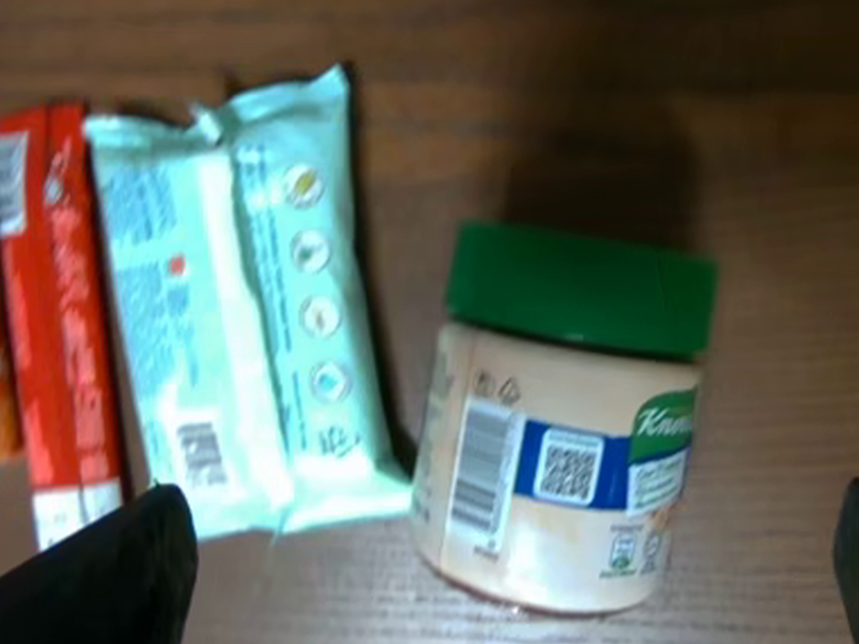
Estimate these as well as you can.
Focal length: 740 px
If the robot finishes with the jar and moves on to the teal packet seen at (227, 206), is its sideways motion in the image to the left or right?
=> left
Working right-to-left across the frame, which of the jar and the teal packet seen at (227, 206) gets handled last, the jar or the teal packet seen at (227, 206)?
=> the teal packet
